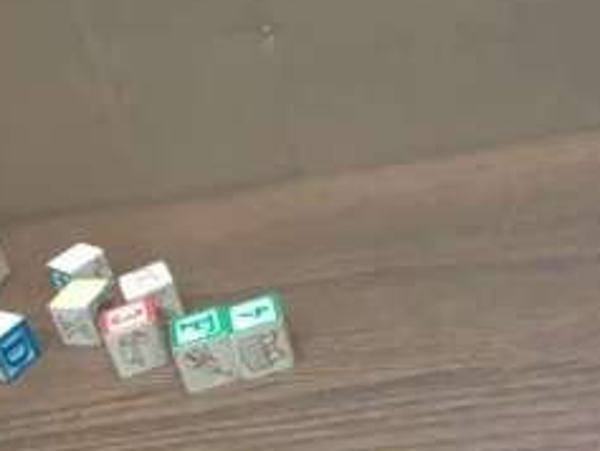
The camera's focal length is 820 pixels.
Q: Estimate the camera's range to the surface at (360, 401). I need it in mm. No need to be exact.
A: 402 mm
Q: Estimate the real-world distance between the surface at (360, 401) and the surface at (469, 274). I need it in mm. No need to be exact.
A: 115 mm
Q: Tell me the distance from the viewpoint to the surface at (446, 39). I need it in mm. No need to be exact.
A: 587 mm
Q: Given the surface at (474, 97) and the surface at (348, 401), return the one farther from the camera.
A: The surface at (474, 97)
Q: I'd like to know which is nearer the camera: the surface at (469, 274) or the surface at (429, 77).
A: The surface at (469, 274)
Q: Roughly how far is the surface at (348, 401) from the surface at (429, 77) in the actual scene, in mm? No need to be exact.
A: 284 mm
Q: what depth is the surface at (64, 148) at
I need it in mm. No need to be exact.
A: 692 mm
